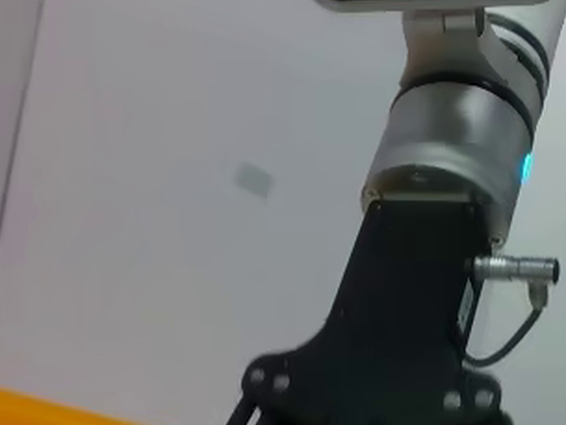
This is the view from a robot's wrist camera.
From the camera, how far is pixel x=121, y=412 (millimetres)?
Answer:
921
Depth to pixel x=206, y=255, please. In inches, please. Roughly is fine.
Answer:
36
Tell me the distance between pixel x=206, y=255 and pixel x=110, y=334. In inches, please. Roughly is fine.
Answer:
4
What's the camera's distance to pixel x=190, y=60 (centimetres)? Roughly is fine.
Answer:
92
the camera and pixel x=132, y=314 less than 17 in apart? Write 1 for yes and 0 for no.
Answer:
0
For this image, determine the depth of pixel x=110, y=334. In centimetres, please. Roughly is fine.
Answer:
92
